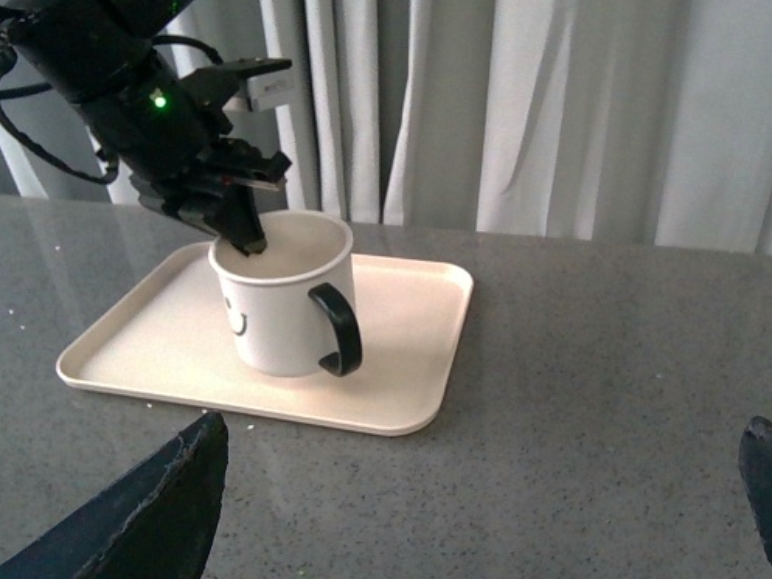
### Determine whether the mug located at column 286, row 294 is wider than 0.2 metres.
Nope

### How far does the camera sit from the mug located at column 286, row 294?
About 388 millimetres

